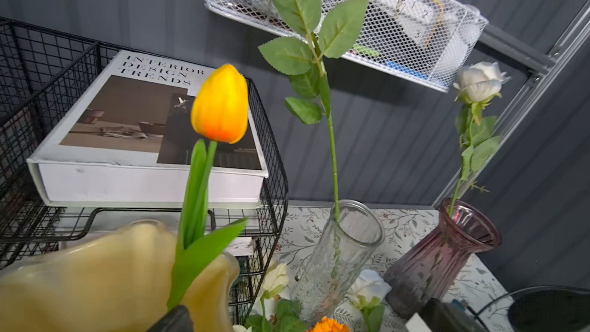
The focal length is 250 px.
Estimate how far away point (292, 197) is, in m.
0.65
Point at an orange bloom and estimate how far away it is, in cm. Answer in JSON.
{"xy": [329, 329], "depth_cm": 36.9}
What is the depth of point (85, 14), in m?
0.34
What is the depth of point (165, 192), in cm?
22.4
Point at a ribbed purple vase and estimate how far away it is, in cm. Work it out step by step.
Pixel: (422, 274)
Edge pixels: (386, 299), (481, 213)
Size in pixels = sqrt((481 - 386)**2 + (299 - 213)**2) = 128 px
Physical size ~ 22.3 cm
Distance from the camera = focal length * physical size / size in pixels = 250 * 22.3 / 128 = 43.6 cm
